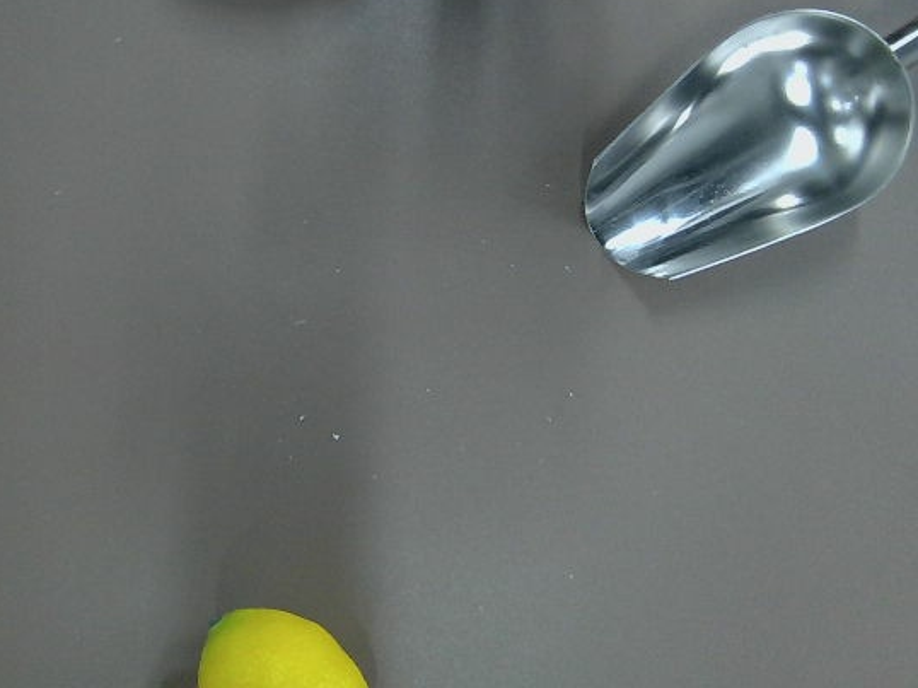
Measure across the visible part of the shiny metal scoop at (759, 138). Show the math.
Real span: about 9.3 cm
Opposite edges: (719, 47), (800, 231)
Span in pixels = sqrt((800 - 719)^2 + (231 - 47)^2) = 201 px
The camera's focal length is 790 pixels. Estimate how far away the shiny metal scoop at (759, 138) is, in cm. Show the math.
Distance from the camera = focal length * real span / span in pixels = 790 * 9.3 / 201 = 36.6 cm
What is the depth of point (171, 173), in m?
0.409
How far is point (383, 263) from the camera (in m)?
0.399
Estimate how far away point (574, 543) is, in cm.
38.2
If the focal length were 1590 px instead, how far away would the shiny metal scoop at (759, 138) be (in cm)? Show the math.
Distance from the camera = focal length * real span / span in pixels = 1590 * 9.3 / 201 = 73.6 cm
